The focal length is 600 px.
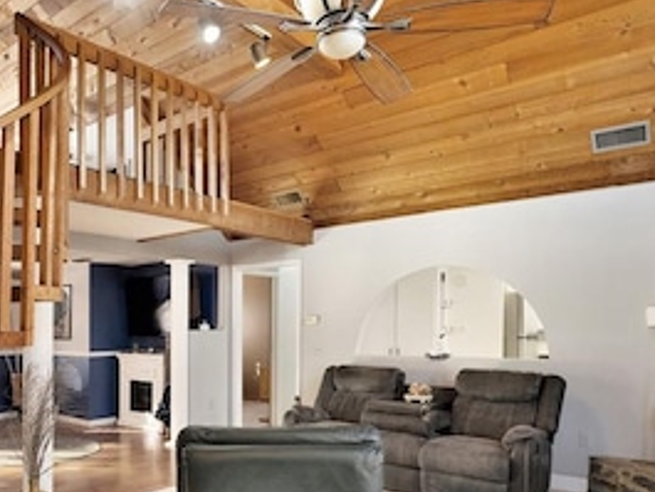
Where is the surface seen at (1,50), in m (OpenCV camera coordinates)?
(-3.24, -1.93, 5.61)

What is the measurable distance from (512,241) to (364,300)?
1.47 m

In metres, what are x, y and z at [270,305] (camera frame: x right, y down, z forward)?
(-0.92, 0.91, 8.82)

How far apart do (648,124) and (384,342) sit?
114 inches

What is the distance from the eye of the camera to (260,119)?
228 inches

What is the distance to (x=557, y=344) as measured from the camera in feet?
18.5

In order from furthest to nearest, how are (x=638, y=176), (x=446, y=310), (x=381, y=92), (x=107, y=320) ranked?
(x=107, y=320), (x=446, y=310), (x=638, y=176), (x=381, y=92)

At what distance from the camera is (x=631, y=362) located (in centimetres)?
541

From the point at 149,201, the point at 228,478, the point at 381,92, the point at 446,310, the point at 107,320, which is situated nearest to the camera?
the point at 228,478

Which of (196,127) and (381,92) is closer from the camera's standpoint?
(381,92)

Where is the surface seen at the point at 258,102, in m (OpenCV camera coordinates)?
(-0.71, -1.24, 5.60)

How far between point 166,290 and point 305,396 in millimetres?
2794

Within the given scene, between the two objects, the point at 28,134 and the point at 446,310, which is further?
the point at 446,310

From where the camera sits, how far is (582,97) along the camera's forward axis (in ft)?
16.4

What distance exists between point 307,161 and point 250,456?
4.47 m

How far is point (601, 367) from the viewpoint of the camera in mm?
5490

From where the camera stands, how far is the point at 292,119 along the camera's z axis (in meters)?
5.69

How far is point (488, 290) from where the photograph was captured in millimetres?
6887

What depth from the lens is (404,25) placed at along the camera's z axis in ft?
9.16

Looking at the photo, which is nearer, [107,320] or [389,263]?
[389,263]

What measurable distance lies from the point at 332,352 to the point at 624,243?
107 inches

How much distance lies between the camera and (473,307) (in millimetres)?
6847

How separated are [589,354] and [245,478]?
435 centimetres
